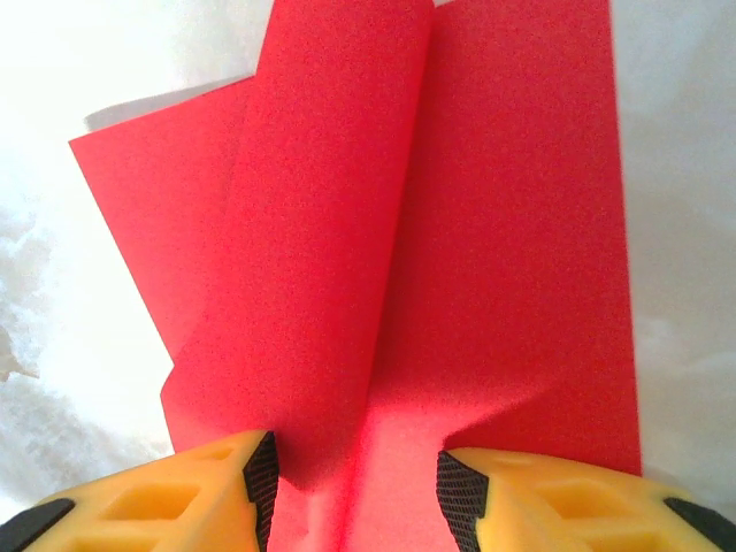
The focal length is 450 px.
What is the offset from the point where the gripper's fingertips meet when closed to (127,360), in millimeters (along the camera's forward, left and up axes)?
(23, 63, 15)

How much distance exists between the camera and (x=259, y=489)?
0.083 metres

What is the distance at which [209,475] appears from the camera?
71 mm

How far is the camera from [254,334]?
3.41 inches

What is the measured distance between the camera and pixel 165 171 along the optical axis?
0.083m

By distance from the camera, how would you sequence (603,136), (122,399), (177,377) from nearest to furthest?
(603,136) < (177,377) < (122,399)

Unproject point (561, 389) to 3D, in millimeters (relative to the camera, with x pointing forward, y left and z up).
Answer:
(67, -29, -16)

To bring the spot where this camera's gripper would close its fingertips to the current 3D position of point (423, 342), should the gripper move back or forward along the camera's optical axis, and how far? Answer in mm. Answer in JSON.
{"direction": "back", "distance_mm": 19}

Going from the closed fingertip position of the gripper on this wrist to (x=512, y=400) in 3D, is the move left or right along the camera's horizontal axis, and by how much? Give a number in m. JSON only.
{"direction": "right", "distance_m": 0.022}

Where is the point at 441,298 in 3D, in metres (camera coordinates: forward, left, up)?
(0.070, -0.011, -0.003)

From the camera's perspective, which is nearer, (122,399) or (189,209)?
(189,209)

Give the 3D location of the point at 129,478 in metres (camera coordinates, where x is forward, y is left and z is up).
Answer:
(0.070, 0.037, -0.031)

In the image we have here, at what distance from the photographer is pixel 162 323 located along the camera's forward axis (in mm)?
102

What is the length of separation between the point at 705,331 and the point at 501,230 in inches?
1.10

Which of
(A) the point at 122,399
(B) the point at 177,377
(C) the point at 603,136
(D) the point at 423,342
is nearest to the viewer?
(C) the point at 603,136

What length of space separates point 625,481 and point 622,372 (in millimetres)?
19

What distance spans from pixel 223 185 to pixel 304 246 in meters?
0.018

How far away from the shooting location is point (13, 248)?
118 mm

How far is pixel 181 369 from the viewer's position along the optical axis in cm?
10.2

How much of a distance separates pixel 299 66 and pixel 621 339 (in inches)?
2.29

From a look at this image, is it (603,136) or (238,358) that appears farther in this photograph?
(238,358)

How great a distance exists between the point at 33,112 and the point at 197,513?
0.086m

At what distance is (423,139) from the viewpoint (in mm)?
63

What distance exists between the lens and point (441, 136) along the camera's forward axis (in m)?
0.061

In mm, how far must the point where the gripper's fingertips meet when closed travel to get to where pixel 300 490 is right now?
19

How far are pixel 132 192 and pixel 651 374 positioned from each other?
3.70 inches
